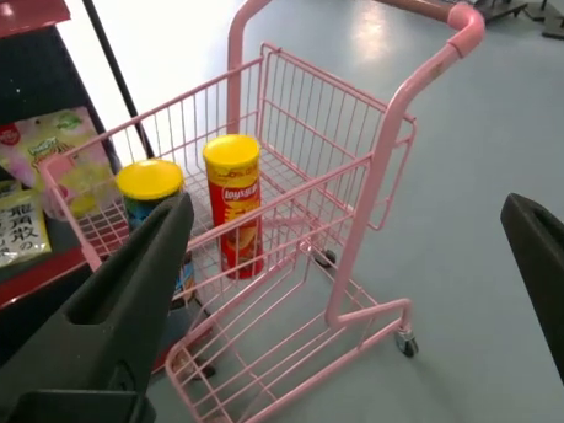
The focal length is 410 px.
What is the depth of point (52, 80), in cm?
82.8
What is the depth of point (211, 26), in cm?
246.4
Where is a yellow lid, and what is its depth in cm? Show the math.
Location: (150, 180)
Opposite edges: (116, 180), (183, 180)
Size in the image = 183 − 116 = 67 px
Real size ≈ 6.9 cm
Distance = focal length × real size ÷ size in the image = 410 × 6.9 ÷ 67 = 42.2 cm
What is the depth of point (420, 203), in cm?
144.1
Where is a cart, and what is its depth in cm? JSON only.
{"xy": [295, 320], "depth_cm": 110.9}
